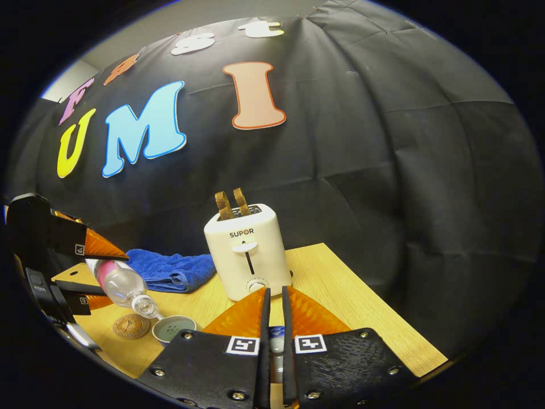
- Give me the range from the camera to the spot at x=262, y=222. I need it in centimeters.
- 25.8 centimeters
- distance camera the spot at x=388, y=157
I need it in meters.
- 0.359 meters
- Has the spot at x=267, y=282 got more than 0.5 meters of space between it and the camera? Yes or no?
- no
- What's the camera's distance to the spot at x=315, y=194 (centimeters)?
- 49.7 centimeters
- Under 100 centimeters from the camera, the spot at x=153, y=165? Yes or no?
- yes
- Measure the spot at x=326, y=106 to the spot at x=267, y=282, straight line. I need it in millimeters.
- 537 millimeters
